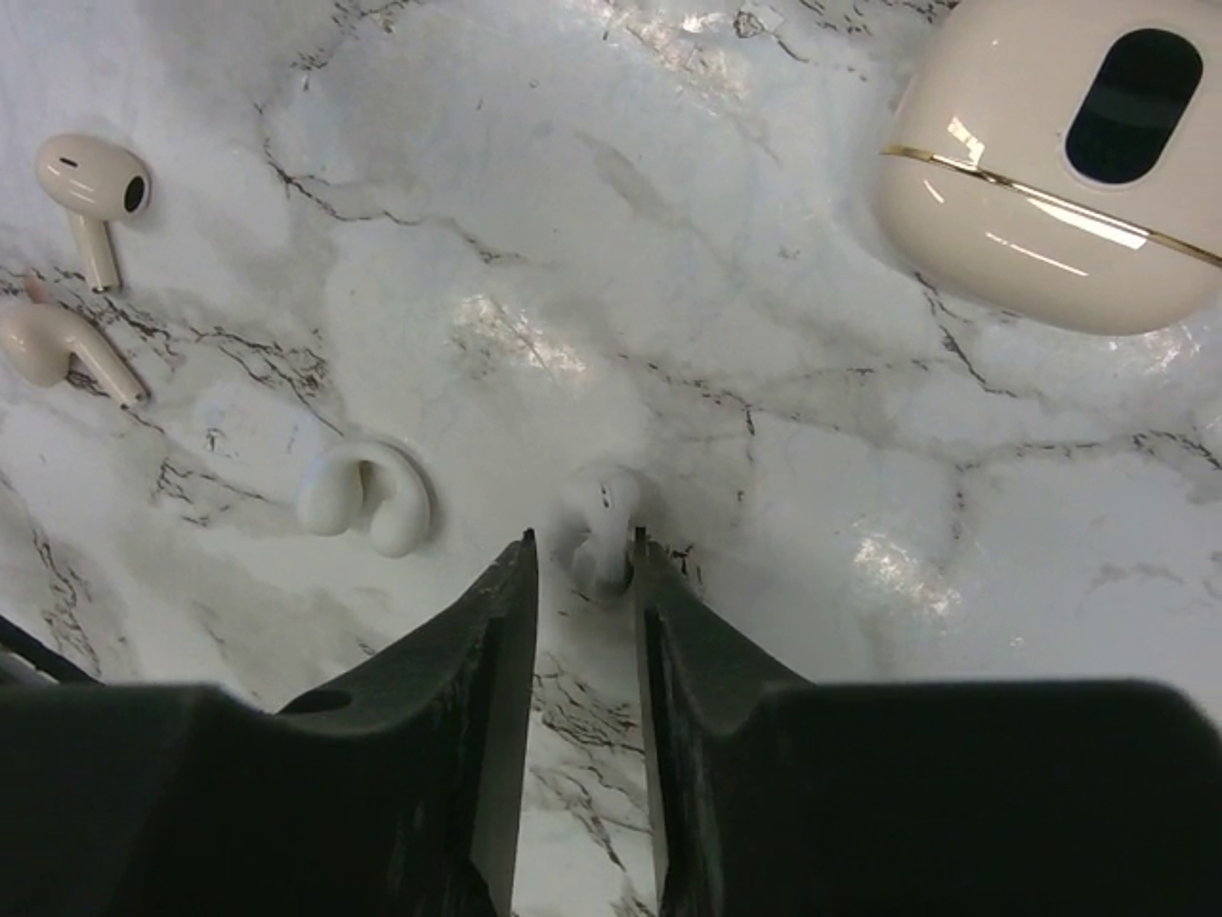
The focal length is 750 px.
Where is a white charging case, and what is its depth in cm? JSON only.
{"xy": [1051, 182], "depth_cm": 10.2}
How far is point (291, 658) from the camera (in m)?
0.18
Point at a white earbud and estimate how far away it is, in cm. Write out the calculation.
Location: (329, 497)
Edges: (306, 475), (428, 513)
Span in the image = sqrt((428 - 306)^2 + (513 - 475)^2) = 128 px
Physical span: about 2.6 cm
Distance = focal length * physical span / span in the image = 750 * 2.6 / 128 = 15.2 cm
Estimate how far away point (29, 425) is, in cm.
17.8
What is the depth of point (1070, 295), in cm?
10.9
